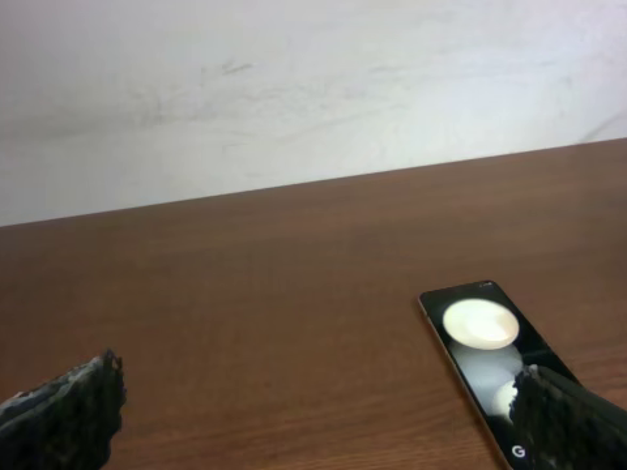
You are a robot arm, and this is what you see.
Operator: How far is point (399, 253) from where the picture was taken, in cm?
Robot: 43.3 cm from the camera.
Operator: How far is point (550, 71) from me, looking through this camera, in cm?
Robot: 56.5 cm or so.
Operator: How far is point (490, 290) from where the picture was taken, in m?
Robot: 0.356 m.
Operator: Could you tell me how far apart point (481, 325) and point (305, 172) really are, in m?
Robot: 0.359 m or so.
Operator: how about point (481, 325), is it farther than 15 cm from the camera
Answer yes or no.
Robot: yes
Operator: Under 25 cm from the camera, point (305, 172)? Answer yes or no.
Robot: no
